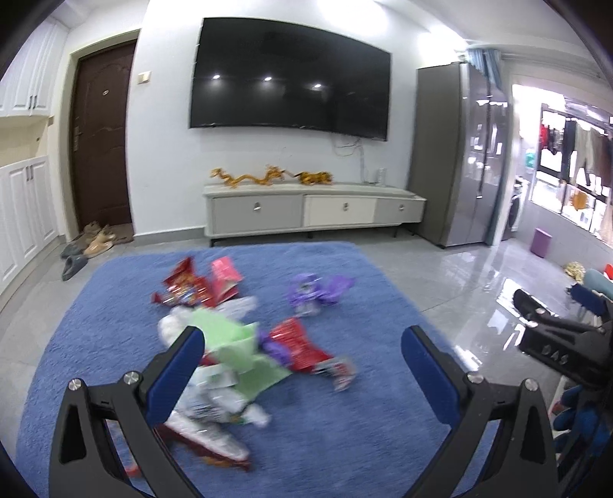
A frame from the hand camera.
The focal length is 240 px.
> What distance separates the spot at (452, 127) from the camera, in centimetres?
147.8
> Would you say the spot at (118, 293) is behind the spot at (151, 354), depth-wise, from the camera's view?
yes
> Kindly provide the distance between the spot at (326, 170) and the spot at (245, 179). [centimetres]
66.0
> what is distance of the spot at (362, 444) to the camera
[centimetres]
15.7
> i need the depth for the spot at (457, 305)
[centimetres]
112.5
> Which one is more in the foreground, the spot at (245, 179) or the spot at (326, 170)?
spot at (245, 179)
